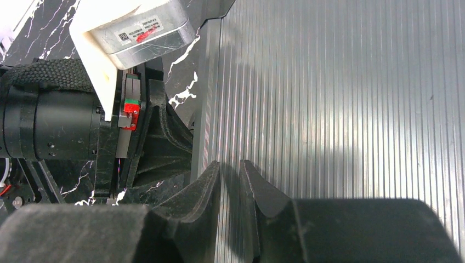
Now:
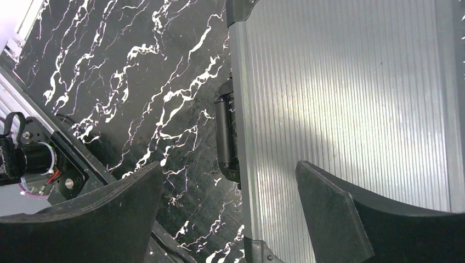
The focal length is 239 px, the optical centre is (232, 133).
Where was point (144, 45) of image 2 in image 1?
hidden
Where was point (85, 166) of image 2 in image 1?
[40, 184]
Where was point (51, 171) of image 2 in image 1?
[2, 184]
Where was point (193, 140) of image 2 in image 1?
hidden
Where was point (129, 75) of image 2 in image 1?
hidden
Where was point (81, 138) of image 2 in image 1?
hidden
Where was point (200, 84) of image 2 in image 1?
[178, 104]
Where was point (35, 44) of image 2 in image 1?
[22, 43]
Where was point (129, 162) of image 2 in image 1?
[85, 188]
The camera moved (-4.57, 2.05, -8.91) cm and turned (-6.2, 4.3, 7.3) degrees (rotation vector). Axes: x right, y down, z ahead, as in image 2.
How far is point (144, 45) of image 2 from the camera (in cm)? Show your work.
Match in image 1: hidden, so can't triangulate
Depth by eye ≈ 40.6 cm
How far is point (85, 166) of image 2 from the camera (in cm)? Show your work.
Match in image 1: (40, 184)
Lens distortion: small
Without the rotation = (40, 184) rotated by (6.2, -4.3, -7.3) degrees = (21, 186)
Parallax in x = 21 − 85 = -64 px
Pixels from centre = 21 − 232 = -211 px
Depth = (focal length × move right − pixels from centre × move ahead) ÷ parallax = (239 × (-4.57) − (-211) × (-8.91)) ÷ (-64) = (-1092.23 − 1880.01) ÷ (-64) = -2972.24 ÷ (-64) = 46.4 cm
